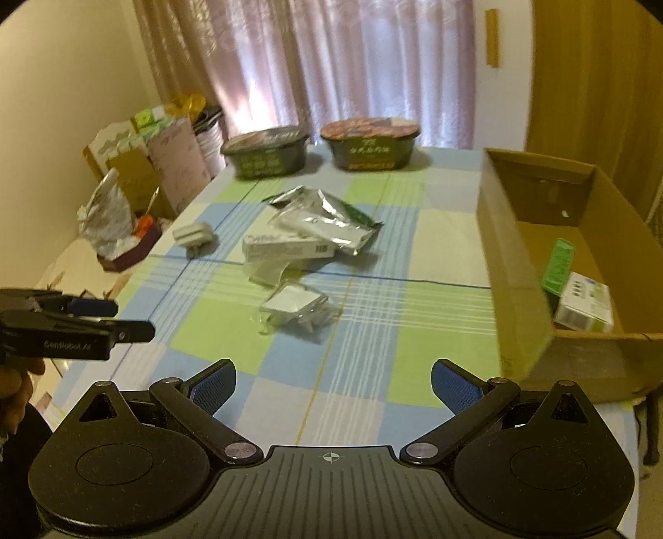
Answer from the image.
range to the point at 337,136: 0.565 meters.
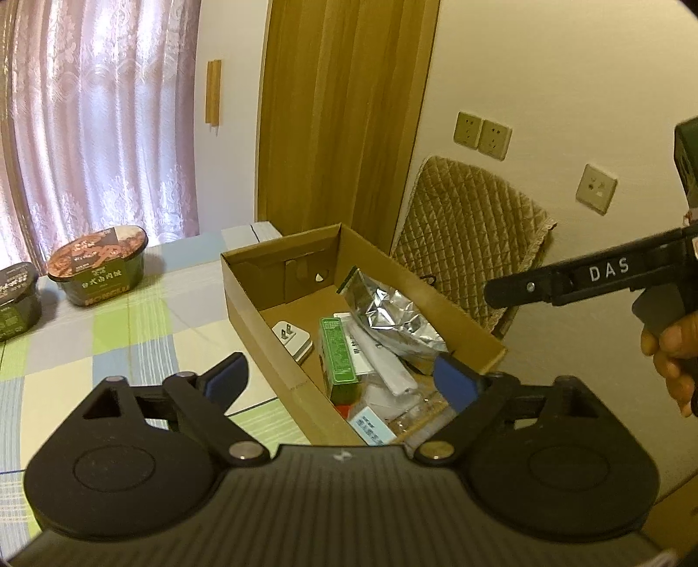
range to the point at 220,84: 0.804 meters.
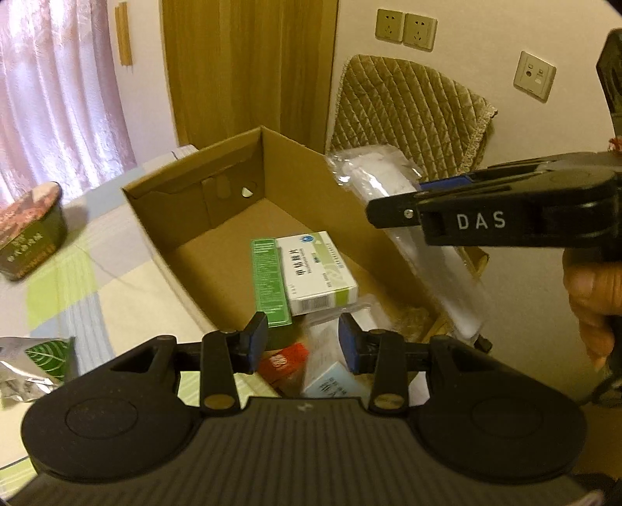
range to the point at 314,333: 0.294 meters.
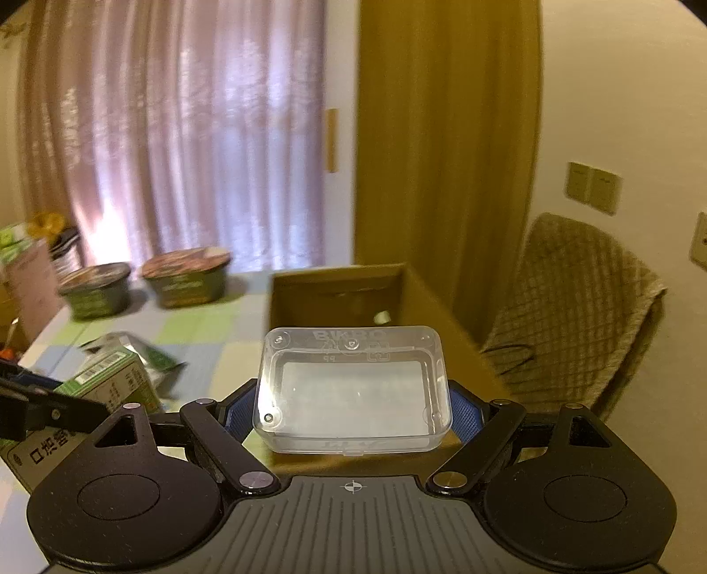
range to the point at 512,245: 0.869 meters.
